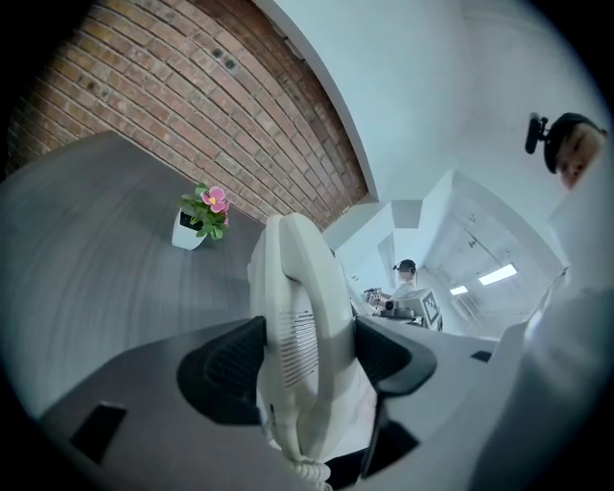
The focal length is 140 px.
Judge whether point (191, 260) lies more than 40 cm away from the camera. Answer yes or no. no
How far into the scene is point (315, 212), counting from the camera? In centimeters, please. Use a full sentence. The range from the camera to point (315, 212) is 94 cm.
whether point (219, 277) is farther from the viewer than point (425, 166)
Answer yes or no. no
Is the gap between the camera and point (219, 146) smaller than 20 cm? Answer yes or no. no
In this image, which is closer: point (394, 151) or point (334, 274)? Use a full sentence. Looking at point (394, 151) and point (334, 274), the camera sits closer to point (334, 274).
